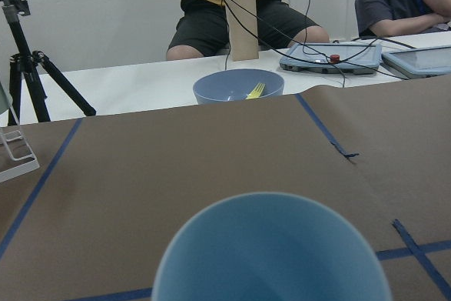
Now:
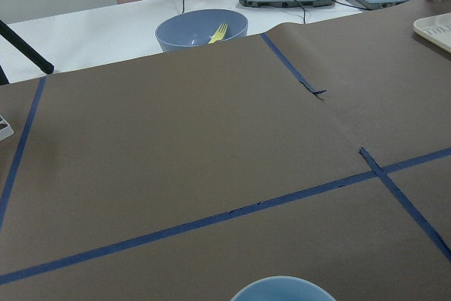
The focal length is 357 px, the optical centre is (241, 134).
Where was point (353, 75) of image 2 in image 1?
[390, 141]
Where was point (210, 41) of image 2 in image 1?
[245, 98]
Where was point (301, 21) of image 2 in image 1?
[339, 86]
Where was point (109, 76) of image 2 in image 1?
[141, 122]
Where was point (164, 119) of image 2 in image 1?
[186, 168]
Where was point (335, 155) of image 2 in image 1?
[365, 225]
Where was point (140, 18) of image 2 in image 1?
[183, 74]
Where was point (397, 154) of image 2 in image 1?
[438, 231]
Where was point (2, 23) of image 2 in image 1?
[55, 67]
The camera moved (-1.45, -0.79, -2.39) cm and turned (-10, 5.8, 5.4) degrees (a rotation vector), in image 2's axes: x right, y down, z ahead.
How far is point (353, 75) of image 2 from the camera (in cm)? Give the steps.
In image 1: (390, 141)
Lens distortion: small
With the camera's turn undone = (390, 141) rotated by (10, -5.8, -5.4) degrees = (348, 67)
Parallax in y = 67 - 75 = -8 px, too small to triangulate
Depth ≈ 53.7 cm
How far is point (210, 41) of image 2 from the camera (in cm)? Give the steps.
In image 1: (245, 98)
Lens distortion: small
With the camera's turn undone = (245, 98) rotated by (10, -5.8, -5.4) degrees = (202, 34)
Parallax in x = 202 - 210 = -8 px, too small to triangulate
Depth ≈ 79.5 cm
